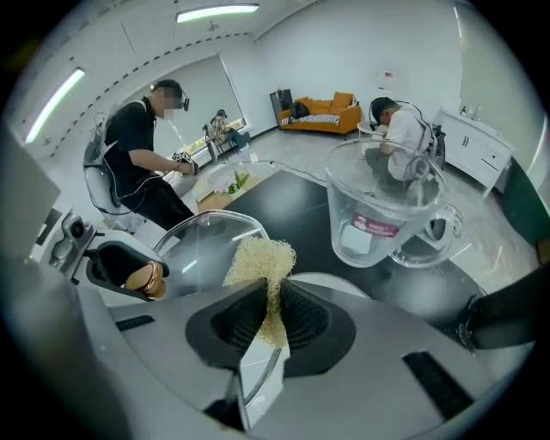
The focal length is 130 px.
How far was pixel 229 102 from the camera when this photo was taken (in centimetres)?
263.7

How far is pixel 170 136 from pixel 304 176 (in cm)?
330.6

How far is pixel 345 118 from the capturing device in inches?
67.15

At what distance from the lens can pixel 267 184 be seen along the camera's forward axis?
0.855 ft

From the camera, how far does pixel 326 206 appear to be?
0.181m

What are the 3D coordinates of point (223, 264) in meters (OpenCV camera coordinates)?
(-0.072, 0.066, 0.169)

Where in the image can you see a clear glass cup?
(388, 207)

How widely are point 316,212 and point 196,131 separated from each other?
3798mm

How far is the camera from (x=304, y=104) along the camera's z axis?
2.283m

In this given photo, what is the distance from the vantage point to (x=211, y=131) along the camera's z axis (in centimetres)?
237.1

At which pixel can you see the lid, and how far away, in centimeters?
[202, 245], 20.0 centimeters

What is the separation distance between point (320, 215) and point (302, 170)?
163.6cm

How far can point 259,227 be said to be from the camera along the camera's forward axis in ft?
0.590

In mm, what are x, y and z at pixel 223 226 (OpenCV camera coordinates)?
(-89, 16, 214)

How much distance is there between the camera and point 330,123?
1.853 meters

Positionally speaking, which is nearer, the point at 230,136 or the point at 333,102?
the point at 333,102

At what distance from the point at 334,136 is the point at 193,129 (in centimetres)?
324.1

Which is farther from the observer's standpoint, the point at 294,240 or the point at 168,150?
the point at 168,150

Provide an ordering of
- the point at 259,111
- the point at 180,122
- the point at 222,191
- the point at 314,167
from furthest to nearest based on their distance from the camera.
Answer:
the point at 259,111
the point at 180,122
the point at 314,167
the point at 222,191
